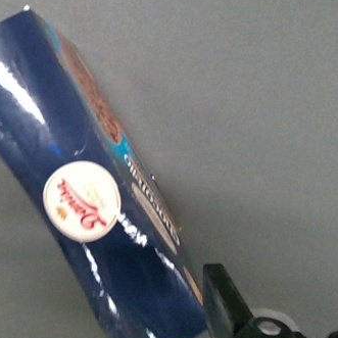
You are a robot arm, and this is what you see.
Along the gripper's own axes, the box at (80, 193) is offset from the fingertips by 0cm to the left, 3cm up and 0cm forward.
